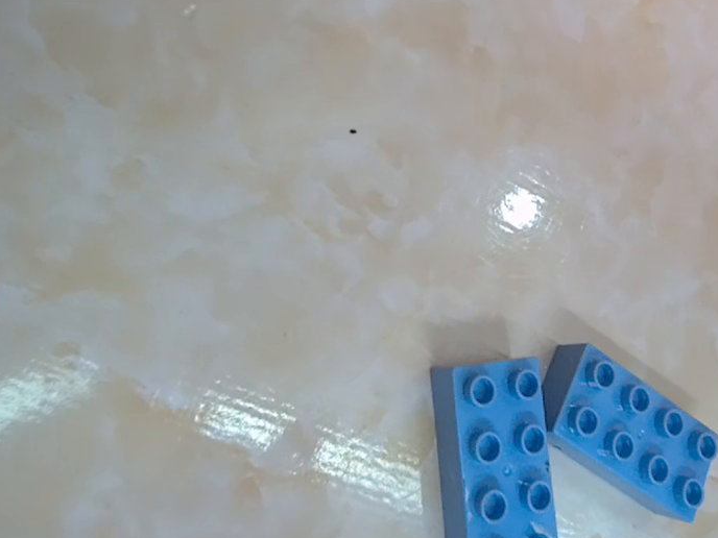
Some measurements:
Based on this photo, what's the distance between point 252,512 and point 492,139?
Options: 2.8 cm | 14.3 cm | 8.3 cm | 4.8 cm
14.3 cm
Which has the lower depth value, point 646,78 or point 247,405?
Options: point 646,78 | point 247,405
point 247,405
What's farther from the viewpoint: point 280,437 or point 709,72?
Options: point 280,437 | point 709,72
point 709,72
